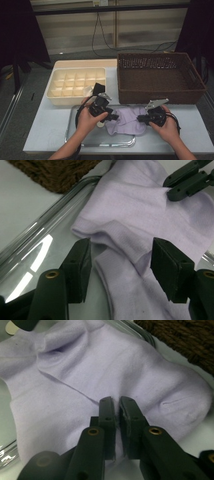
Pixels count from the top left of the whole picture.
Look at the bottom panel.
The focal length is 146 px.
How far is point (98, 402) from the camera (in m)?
0.100
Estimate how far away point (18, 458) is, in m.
0.113
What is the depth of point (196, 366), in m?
0.131
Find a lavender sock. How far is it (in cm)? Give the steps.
Position in the image: (102, 382)
Opposite edges: (11, 398), (191, 370)
Size in the image = sqrt((191 - 11)^2 + (398 - 370)^2) = 182 px
True size: about 14.4 cm
Depth = focal length * true size / size in the image = 146 * 14.4 / 182 = 11.6 cm
